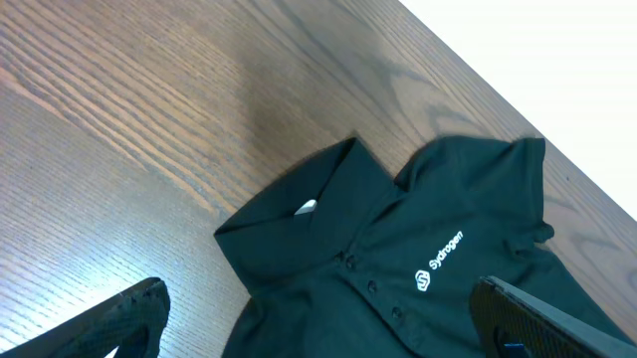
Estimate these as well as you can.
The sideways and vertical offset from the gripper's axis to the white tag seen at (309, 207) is 0.5 inches left and 4.3 inches down.
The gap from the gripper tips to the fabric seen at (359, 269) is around 10.8 inches.
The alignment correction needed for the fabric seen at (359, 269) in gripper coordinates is 1.7 inches right and 6.9 inches down.
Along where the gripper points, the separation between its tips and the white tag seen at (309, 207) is 9.1 inches.
